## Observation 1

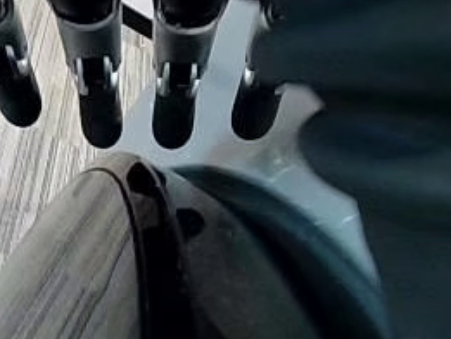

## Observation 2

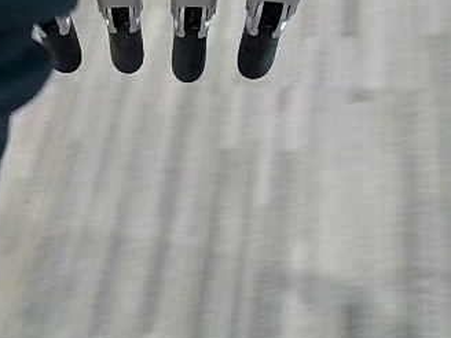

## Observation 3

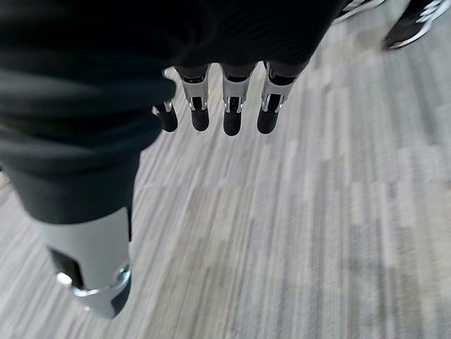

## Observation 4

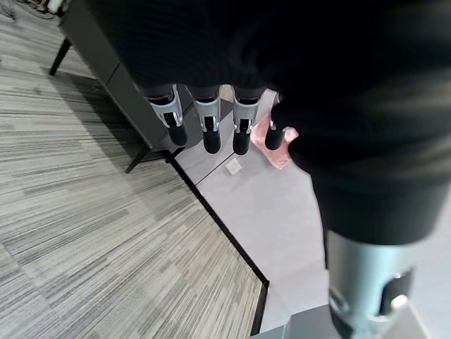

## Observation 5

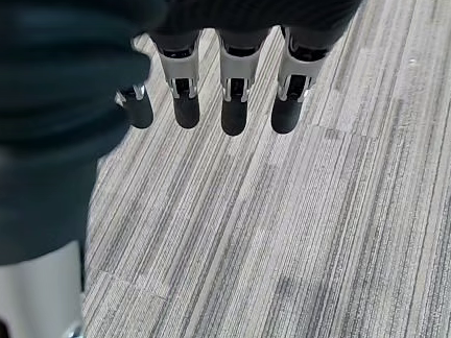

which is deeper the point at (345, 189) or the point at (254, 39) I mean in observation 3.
That's the point at (345, 189).

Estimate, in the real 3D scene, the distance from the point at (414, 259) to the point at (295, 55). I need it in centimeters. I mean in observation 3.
Around 64.2 cm, point to point.

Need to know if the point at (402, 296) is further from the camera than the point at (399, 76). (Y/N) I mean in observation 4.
Y.

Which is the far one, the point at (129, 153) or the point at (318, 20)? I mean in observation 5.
That's the point at (129, 153).

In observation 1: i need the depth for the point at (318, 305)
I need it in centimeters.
Somewhere near 14.9 cm.

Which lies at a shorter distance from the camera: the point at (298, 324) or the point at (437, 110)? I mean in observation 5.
It looks like the point at (298, 324) is nearer.

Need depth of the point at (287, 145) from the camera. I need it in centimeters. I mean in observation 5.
I'd say 74.3 cm.

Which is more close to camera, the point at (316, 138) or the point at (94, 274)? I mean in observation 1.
Looks like the point at (316, 138).

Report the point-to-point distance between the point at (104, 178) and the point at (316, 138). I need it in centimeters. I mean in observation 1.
I'd say 12.9 cm.

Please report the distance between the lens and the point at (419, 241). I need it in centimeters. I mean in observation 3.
The camera is 51.1 cm from the point at (419, 241).

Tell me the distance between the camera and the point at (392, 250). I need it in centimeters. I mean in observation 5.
Its depth is about 63.3 cm.

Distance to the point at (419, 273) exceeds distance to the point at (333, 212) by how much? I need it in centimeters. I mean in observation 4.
by 76.6 cm

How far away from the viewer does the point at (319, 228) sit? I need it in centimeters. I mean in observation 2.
Around 67.7 cm.

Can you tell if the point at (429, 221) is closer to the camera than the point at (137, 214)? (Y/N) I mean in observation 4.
Y.

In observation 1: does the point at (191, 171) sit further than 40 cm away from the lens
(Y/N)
N.

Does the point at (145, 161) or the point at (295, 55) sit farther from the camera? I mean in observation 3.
Probably the point at (145, 161).

